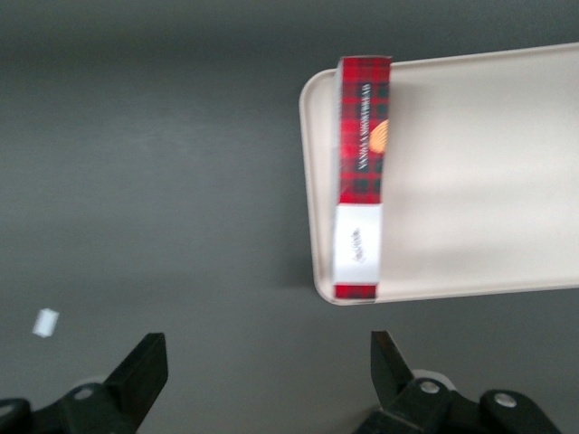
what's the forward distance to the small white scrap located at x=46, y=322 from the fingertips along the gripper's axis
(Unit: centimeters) 27.6 cm
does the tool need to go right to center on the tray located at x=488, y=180 yep
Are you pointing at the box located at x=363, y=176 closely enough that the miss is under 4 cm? nope
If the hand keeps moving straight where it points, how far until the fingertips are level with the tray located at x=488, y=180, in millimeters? 246 mm
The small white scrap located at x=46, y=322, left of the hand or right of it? left
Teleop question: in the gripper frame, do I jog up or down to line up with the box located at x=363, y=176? up
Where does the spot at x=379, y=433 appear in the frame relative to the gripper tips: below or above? below
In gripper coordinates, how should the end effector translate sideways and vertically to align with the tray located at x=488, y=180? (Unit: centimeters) 23.7 cm to the right and 5.9 cm up
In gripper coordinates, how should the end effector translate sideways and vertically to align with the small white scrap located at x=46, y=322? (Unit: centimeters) 30.7 cm to the left and 12.6 cm down
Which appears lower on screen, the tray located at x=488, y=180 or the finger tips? the finger tips
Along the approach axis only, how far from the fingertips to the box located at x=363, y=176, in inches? 6.0 in
